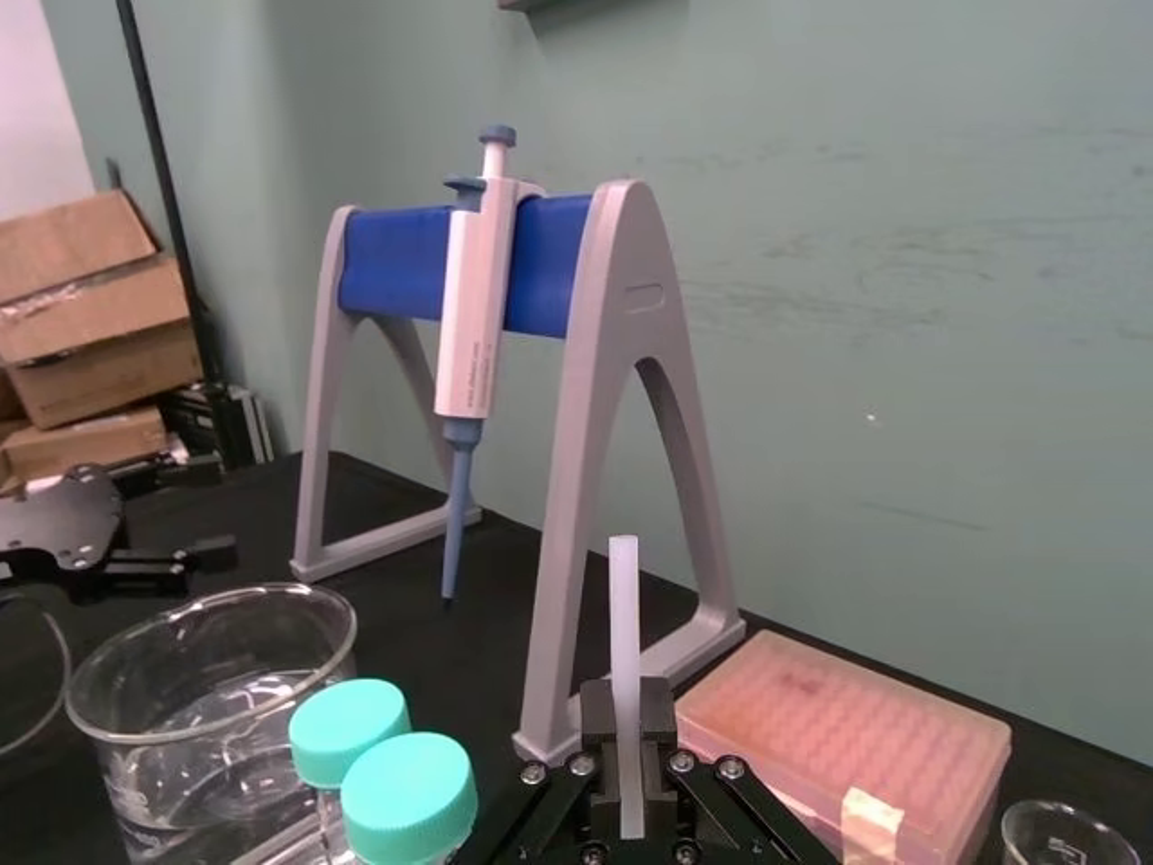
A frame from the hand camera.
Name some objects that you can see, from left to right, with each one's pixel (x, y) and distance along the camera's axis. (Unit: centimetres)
1. cardboard box: [9, 402]; 173.9 cm
2. cardboard box: [29, 453]; 148.6 cm
3. cardboard box: [58, 245]; 150.9 cm
4. cardboard box: [105, 375]; 159.7 cm
5. cardboard box: [150, 294]; 158.6 cm
6. glass beaker: [186, 710]; 27.9 cm
7. pipette stand: [314, 559]; 54.2 cm
8. white blue pipette: [481, 229]; 34.5 cm
9. pink pipette tip box: [876, 763]; 27.4 cm

